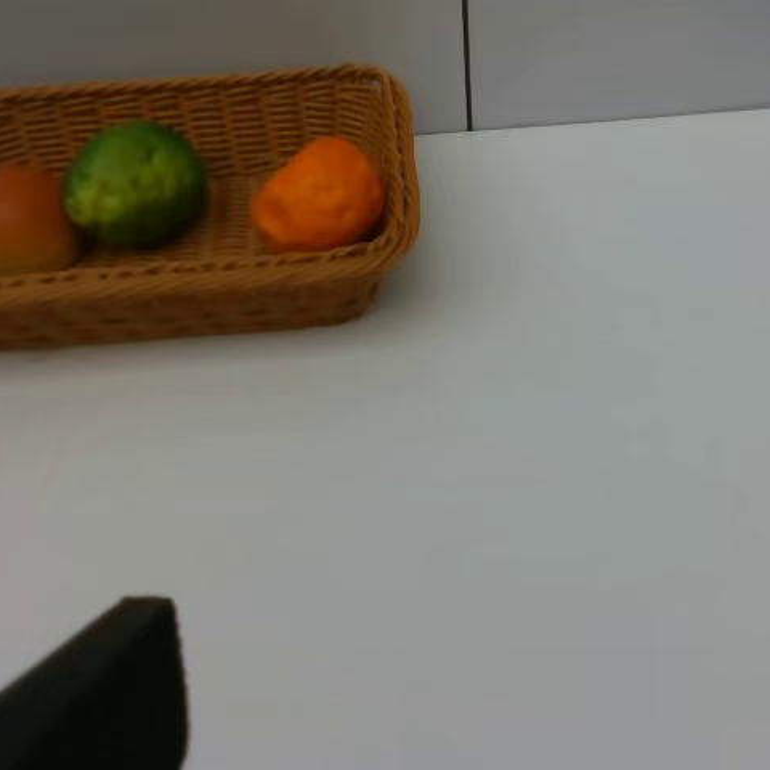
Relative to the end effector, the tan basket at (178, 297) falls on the left.
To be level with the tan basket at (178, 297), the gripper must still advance 390 mm.
